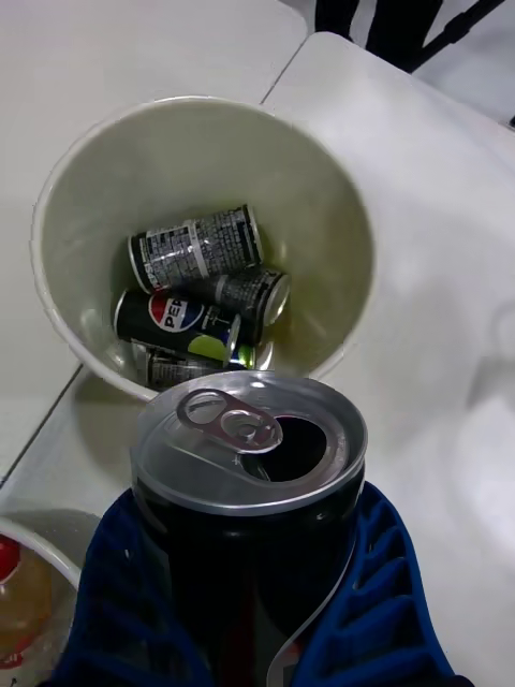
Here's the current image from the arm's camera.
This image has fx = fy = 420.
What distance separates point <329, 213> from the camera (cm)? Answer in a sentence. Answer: In this image, the depth of point <329, 213> is roughly 31.0 centimetres.
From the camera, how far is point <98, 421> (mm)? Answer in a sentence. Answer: Relative to the camera, point <98, 421> sits at a depth of 432 millimetres.
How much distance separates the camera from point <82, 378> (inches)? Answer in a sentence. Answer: The estimated depth of point <82, 378> from the camera is 17.3 inches.
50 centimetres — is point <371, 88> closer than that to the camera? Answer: No
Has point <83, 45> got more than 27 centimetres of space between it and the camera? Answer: Yes
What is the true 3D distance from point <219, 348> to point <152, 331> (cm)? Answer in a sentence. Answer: The direct distance between point <219, 348> and point <152, 331> works out to 6.3 centimetres.
